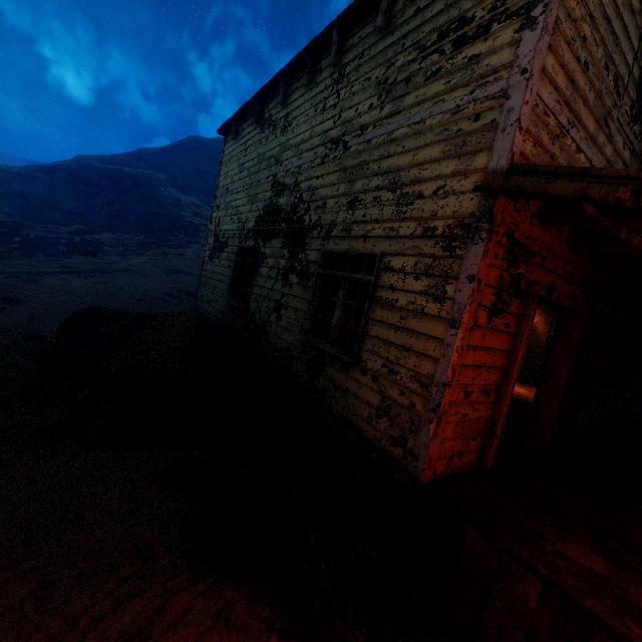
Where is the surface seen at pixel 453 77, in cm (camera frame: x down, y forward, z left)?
(-273, 360, -149)

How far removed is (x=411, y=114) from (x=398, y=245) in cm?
167

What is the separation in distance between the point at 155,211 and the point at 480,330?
3264 centimetres

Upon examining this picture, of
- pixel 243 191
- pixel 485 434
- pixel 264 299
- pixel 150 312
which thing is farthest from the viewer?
pixel 150 312

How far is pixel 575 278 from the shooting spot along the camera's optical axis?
448 cm

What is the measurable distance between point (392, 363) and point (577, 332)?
3.04 m

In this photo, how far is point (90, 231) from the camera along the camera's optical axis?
1036 inches

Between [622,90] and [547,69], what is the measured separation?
206cm

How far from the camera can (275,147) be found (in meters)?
7.38

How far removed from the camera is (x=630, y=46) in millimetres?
3984

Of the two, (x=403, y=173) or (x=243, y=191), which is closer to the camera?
(x=403, y=173)

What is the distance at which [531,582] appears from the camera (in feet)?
8.05

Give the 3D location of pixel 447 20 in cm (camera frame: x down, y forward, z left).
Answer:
(-351, 375, -148)

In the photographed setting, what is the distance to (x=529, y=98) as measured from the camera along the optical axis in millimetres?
2967

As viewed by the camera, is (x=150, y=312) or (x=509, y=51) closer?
(x=509, y=51)

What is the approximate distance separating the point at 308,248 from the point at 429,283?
8.84ft

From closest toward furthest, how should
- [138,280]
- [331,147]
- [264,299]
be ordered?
[331,147]
[264,299]
[138,280]

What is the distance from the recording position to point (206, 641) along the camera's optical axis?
238 cm

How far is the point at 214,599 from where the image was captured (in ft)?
8.90

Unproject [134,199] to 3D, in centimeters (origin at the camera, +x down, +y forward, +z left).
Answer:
(-1189, 3131, 1815)

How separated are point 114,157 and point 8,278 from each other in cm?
4051

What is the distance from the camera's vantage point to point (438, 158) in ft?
11.9

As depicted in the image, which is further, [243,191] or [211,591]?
[243,191]
